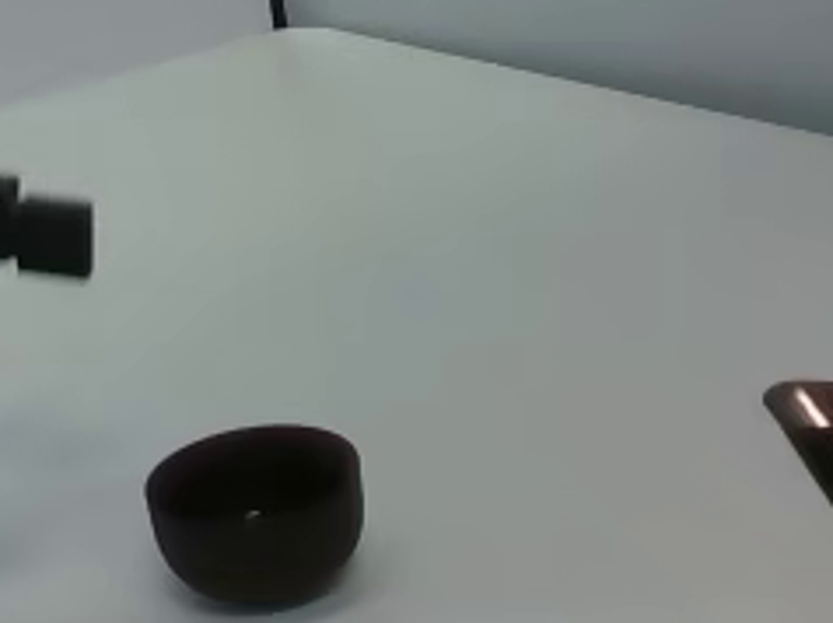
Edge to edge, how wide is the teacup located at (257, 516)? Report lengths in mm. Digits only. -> 48
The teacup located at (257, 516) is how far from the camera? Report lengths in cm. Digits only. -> 48.1
